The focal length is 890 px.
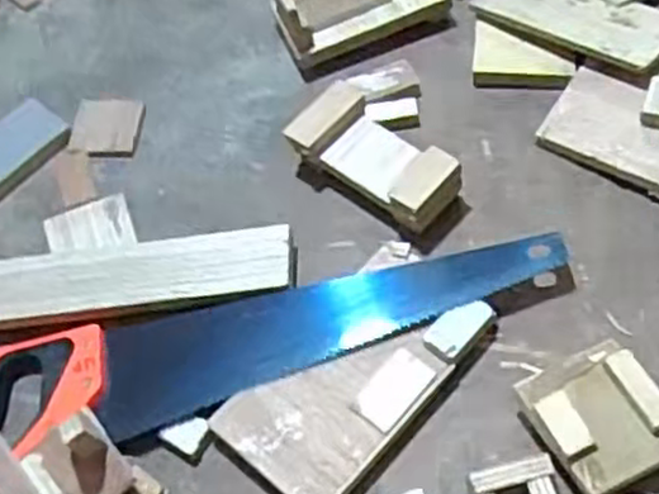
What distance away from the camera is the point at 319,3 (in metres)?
0.902

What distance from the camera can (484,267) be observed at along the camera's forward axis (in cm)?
74.5

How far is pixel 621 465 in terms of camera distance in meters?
0.623

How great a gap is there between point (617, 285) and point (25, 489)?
0.492 metres

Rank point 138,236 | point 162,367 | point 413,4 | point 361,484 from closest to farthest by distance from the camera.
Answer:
point 361,484 → point 162,367 → point 138,236 → point 413,4

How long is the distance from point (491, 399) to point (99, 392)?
31.4cm

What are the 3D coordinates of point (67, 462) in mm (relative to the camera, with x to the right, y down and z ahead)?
(-199, 165, 695)

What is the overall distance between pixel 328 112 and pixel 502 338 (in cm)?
26.4

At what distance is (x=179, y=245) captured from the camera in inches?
31.38

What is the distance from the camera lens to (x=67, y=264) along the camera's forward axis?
794 mm

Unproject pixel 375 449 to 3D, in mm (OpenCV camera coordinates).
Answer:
(35, 153, 674)

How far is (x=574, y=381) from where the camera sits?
2.193 ft

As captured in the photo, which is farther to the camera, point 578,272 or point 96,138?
point 96,138

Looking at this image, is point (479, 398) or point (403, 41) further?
point (403, 41)

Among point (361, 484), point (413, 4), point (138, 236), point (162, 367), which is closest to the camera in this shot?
point (361, 484)

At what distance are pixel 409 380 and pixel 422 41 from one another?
1.278ft

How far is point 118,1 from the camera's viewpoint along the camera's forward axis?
1.019 meters

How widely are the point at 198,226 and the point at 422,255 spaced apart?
21.0 cm

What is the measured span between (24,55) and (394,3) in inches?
15.83

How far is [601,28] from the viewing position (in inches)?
33.56

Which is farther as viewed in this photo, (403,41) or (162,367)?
(403,41)

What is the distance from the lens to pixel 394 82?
2.868 ft

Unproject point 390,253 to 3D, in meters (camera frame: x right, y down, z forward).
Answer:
(0.053, 0.006, 0.765)
